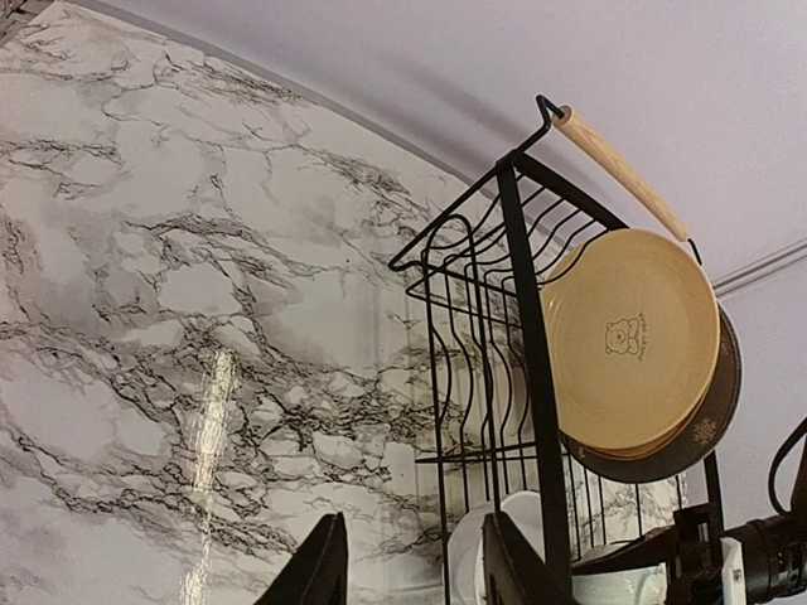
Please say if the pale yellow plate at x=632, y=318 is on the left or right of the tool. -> Right.
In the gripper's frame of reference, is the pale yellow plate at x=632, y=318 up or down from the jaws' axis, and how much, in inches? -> Down by 2.4 inches.
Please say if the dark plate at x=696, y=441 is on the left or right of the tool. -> Right.
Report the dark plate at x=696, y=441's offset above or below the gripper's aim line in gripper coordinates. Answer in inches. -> Down by 5.8 inches.
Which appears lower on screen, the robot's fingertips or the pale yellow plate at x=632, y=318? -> The robot's fingertips.
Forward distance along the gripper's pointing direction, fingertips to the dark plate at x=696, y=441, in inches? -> 6.9 inches.
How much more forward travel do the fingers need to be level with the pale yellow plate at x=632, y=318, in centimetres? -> 25.4 centimetres.
